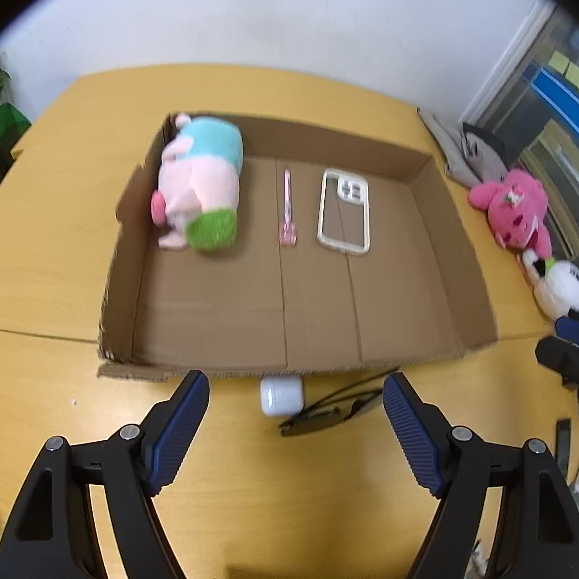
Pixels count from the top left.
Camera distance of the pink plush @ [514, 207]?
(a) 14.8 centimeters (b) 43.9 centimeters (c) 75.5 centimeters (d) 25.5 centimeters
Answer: (b)
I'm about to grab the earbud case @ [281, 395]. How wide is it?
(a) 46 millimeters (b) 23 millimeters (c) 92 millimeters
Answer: (a)
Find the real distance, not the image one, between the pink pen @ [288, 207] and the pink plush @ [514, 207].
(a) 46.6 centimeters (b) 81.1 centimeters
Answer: (a)
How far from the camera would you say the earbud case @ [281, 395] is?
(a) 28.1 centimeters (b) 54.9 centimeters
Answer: (a)
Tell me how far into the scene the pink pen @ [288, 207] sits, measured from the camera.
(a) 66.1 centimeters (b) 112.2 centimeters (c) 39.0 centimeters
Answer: (c)
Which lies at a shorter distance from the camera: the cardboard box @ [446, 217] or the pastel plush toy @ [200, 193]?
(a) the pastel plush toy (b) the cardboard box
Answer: (a)
